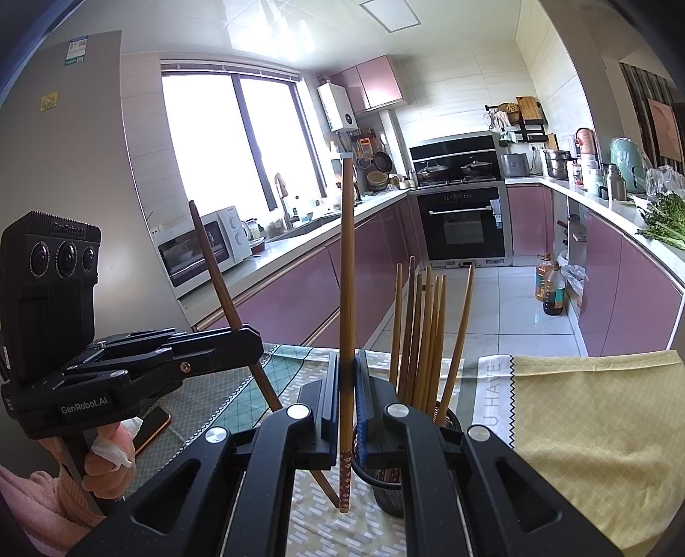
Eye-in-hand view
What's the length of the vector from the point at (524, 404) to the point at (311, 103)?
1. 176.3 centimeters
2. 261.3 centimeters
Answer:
2
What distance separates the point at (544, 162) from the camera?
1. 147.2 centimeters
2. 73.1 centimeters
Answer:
1
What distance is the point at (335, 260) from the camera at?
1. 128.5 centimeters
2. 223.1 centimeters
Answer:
1
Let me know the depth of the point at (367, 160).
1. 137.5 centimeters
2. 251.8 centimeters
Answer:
2
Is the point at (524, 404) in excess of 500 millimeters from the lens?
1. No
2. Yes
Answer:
1
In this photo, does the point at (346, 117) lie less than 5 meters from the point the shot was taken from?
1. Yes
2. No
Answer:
1
